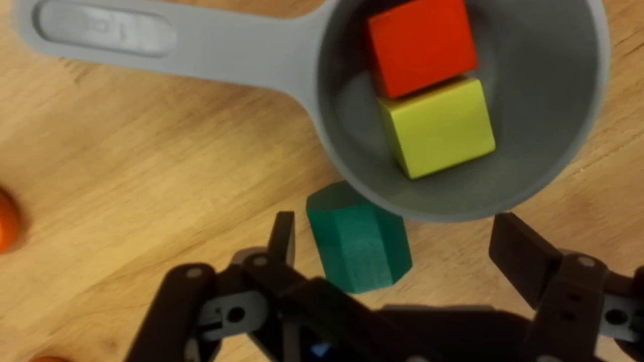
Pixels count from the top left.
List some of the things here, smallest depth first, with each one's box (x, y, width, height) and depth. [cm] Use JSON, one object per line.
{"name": "red cube", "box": [368, 0, 108, 99], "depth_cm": 12.4}
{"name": "gray toy pan", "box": [14, 0, 596, 222], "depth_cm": 12.6}
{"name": "yellow cube", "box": [379, 78, 117, 101], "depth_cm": 13.5}
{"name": "green hexagonal block", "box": [306, 182, 106, 111], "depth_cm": 14.3}
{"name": "orange round object", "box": [0, 193, 19, 60], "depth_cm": 16.9}

